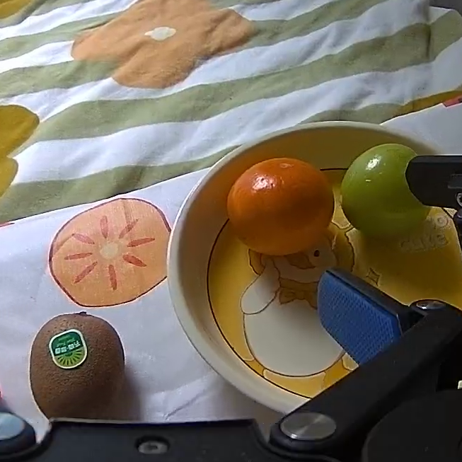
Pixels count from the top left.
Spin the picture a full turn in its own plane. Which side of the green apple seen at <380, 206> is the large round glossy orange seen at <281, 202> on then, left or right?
left
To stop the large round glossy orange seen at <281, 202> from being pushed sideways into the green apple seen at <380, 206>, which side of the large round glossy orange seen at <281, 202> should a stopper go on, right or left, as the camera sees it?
right
